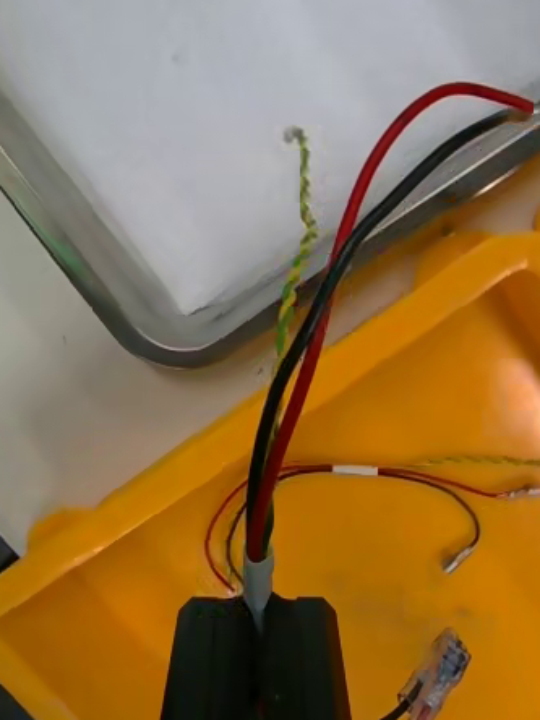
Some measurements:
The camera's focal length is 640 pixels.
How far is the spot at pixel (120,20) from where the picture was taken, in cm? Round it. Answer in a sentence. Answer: Along the camera's viewing axis, the spot at pixel (120,20) is 26 cm out.
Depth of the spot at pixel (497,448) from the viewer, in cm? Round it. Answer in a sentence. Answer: The spot at pixel (497,448) appears at a camera distance of 33 cm.
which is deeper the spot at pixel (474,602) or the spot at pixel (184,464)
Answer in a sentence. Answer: Looking at the spot at pixel (474,602) and the spot at pixel (184,464), the one further back is the spot at pixel (474,602).
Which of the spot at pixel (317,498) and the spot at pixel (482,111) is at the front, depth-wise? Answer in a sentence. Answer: Of the spot at pixel (317,498) and the spot at pixel (482,111), nearest the camera position is the spot at pixel (482,111).
